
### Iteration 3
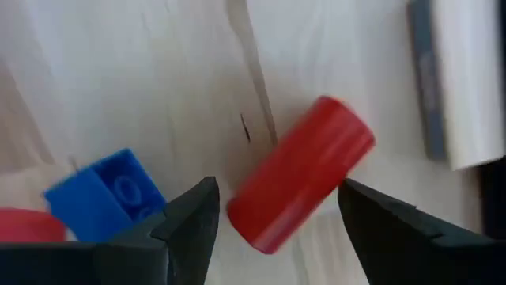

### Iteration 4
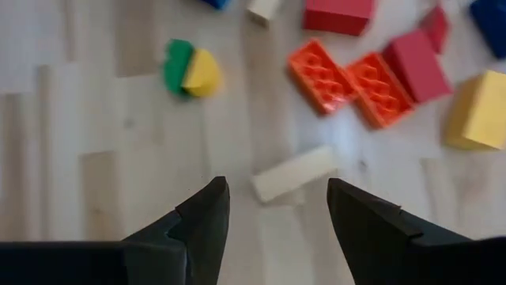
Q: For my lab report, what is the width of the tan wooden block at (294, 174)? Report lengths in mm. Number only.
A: 27
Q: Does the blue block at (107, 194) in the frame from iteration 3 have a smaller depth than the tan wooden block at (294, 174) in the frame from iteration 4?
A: Yes.
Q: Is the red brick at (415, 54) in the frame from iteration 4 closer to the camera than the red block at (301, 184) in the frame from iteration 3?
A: No.
